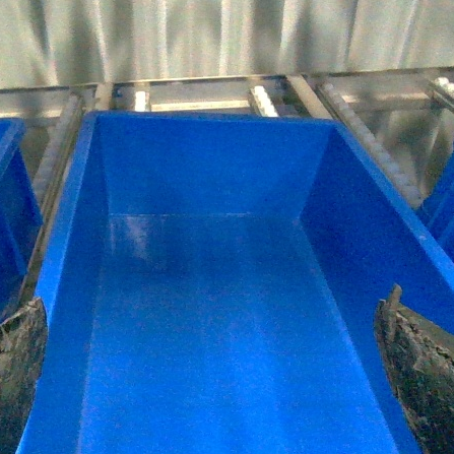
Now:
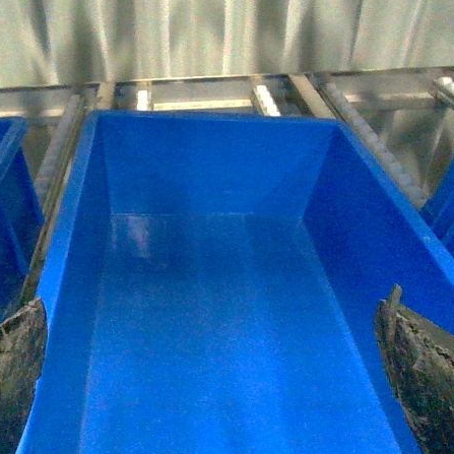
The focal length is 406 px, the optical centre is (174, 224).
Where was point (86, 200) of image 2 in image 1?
[84, 201]
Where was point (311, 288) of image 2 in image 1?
[308, 288]
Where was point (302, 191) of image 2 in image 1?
[299, 191]
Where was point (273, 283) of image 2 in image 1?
[271, 283]
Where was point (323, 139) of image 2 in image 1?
[320, 140]
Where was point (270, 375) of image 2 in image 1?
[268, 374]
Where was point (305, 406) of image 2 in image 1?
[302, 405]
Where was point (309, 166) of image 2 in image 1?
[306, 166]
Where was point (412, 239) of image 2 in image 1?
[409, 238]
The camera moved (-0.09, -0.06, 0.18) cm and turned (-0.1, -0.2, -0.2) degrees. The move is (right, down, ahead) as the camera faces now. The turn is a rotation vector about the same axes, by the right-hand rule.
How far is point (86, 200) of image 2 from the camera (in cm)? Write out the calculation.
In image 1: (84, 201)
Lens distortion: small
With the camera's turn undone = (84, 201) rotated by (0.1, 0.2, 0.2) degrees = (86, 200)
Shift in x = 86 - 86 = 0 px, too small to triangulate
Depth ≈ 46.5 cm
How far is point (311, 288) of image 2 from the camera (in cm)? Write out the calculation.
In image 1: (308, 288)
Lens distortion: small
With the camera's turn undone = (308, 288) rotated by (0.1, 0.2, 0.2) degrees = (309, 288)
Shift in x = 309 - 311 = -2 px, too small to triangulate
Depth ≈ 55.2 cm
